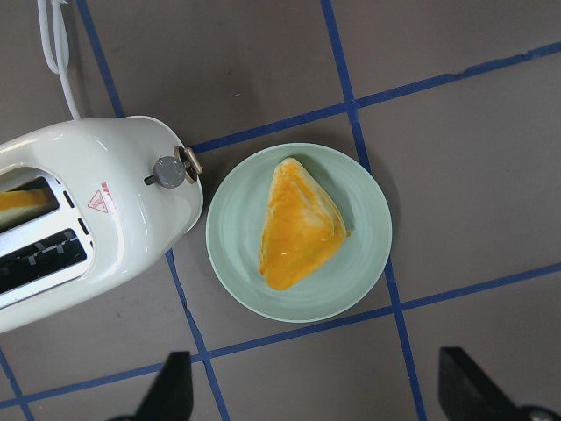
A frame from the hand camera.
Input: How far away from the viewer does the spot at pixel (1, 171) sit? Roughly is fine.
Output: I'd estimate 28 centimetres.
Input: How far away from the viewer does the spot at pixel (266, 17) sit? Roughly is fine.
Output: I'd estimate 41 centimetres.
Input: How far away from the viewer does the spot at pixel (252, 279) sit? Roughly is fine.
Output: I'd estimate 46 centimetres.
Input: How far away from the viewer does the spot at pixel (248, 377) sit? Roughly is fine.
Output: I'd estimate 50 centimetres.
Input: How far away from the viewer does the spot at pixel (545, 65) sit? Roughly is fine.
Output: I'd estimate 42 centimetres.
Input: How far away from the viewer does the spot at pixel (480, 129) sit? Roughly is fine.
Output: I'd estimate 43 centimetres.
